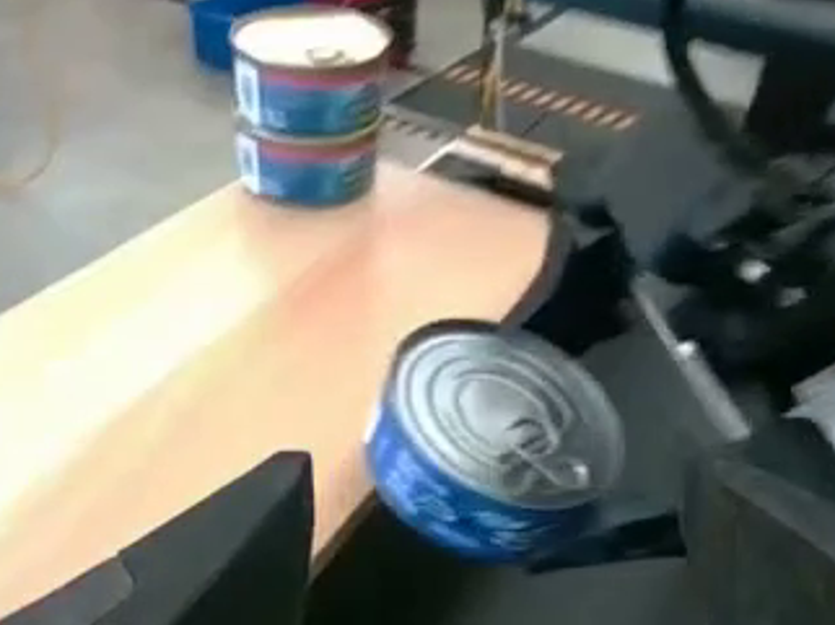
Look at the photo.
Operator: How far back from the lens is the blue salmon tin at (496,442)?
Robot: 27.5 cm from the camera.
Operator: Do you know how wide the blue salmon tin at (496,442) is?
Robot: 8.0 cm or so.
